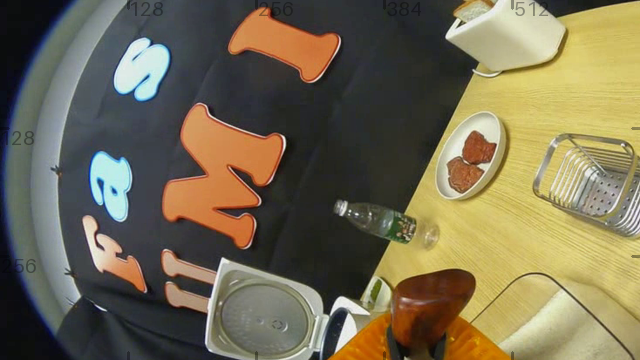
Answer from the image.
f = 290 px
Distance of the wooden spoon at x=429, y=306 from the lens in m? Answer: 0.083 meters
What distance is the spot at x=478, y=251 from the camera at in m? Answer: 0.382 meters
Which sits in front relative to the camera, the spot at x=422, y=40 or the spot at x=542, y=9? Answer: The spot at x=542, y=9
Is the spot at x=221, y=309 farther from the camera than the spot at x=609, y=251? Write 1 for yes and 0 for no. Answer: 1
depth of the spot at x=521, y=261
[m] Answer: 0.285 meters
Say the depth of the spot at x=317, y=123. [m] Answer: 0.687 meters
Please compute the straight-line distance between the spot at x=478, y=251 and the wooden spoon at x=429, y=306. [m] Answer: 0.377 meters
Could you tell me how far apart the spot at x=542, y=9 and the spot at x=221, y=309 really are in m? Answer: 0.828 meters
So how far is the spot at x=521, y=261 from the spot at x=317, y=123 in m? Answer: 0.563 meters
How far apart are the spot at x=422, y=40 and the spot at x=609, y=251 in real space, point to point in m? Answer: 0.695 meters
